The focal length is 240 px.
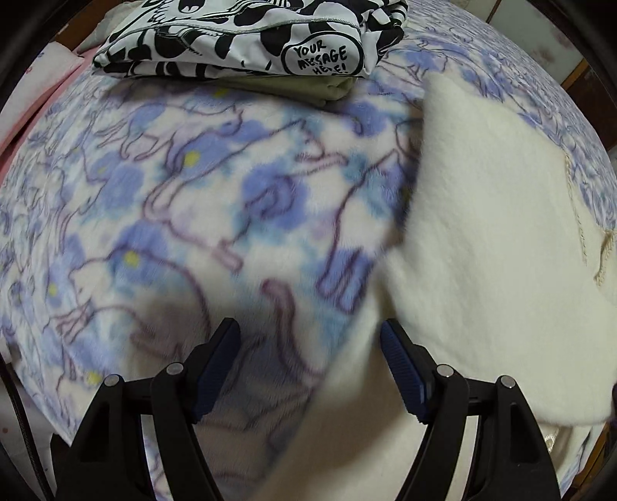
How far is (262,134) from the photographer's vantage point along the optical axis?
0.16 m

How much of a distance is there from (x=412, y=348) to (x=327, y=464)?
0.09 metres

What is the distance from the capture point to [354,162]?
6.15 inches

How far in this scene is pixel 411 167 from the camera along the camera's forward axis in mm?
156

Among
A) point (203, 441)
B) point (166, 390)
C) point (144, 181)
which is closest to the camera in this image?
point (166, 390)

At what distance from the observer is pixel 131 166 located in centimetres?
14.5

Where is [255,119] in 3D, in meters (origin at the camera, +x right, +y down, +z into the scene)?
(-0.041, -0.111, 0.159)

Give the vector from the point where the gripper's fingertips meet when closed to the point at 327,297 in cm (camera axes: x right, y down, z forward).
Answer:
(1.2, -1.4, 0.7)

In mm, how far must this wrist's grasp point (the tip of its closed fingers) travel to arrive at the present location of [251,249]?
54

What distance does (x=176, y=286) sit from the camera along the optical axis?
0.422 feet

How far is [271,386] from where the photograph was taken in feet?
0.40

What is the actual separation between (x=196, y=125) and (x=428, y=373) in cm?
22.1

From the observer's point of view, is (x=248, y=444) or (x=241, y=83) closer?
(x=248, y=444)

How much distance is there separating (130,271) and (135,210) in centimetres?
4.6

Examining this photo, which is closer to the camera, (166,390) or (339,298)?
(166,390)

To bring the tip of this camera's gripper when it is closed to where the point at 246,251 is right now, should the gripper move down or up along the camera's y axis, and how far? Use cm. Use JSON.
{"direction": "up", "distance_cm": 4.1}

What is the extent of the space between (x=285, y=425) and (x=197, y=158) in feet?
0.62

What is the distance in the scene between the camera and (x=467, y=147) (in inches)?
5.13

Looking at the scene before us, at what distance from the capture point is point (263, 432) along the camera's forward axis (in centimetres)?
11.4

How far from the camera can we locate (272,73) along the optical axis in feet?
0.44

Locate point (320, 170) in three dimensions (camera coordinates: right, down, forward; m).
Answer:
(0.009, -0.062, 0.154)

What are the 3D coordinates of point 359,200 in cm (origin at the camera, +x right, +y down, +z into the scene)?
(3.4, -4.1, 15.2)

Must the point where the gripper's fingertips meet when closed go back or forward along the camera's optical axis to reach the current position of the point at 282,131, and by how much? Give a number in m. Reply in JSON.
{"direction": "forward", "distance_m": 0.027}

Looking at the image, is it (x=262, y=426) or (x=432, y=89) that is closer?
(x=262, y=426)

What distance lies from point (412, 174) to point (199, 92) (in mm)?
203

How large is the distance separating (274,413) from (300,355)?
40mm

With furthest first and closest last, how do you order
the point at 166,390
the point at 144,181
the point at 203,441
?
the point at 144,181 → the point at 203,441 → the point at 166,390
